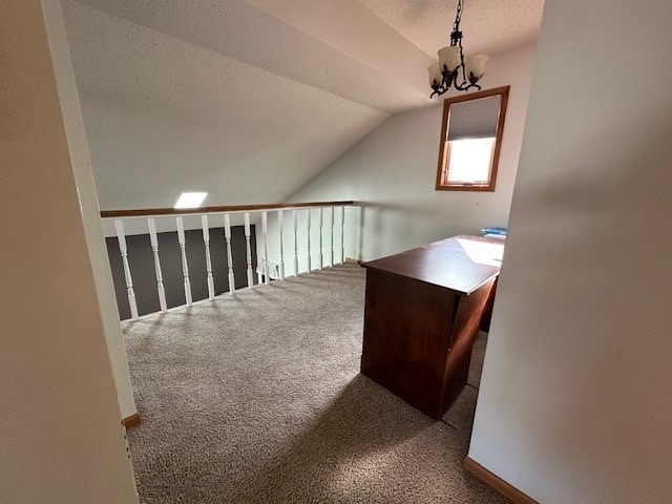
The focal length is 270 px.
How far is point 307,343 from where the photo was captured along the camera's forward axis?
6.31 ft

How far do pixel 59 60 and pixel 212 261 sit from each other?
4.85 m

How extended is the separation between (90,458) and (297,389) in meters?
1.17

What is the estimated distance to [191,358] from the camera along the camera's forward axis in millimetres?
1725

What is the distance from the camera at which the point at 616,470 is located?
773 millimetres

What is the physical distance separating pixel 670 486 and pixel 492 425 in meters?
0.42

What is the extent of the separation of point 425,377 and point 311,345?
84cm

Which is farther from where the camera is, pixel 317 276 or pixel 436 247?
pixel 317 276

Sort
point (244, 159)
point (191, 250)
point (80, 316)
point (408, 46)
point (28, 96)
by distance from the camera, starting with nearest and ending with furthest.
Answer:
point (28, 96) → point (80, 316) → point (408, 46) → point (244, 159) → point (191, 250)

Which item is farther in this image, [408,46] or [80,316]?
[408,46]

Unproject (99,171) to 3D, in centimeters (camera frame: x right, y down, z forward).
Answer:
(-219, -74, 252)

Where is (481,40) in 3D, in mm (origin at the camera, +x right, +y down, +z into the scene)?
(1159, -1686, 2170)

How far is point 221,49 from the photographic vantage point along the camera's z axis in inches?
69.2

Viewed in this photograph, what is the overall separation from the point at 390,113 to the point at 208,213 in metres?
2.32

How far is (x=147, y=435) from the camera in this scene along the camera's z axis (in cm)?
121

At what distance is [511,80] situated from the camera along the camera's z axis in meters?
2.33

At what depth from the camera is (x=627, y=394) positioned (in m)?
0.72

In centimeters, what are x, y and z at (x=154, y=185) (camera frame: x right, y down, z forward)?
(-199, -73, 299)

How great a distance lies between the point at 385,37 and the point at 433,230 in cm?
189

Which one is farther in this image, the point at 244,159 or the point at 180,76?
the point at 244,159

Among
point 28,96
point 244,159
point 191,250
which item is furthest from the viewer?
point 191,250

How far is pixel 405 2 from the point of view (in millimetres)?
1750

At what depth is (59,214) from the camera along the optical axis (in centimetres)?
35
